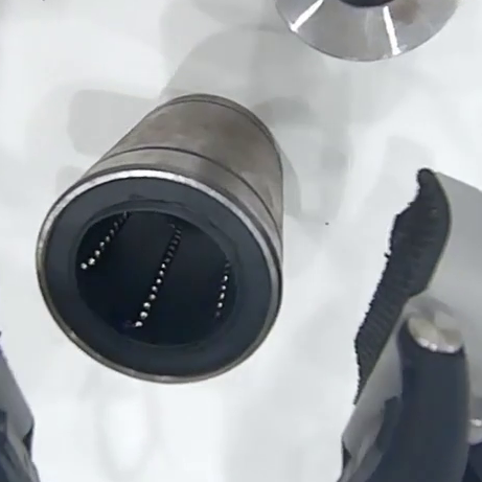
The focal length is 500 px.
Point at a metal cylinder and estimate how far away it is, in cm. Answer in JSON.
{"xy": [147, 313], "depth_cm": 11.4}
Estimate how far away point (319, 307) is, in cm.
17.5
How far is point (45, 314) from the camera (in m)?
0.197
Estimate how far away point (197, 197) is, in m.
0.092
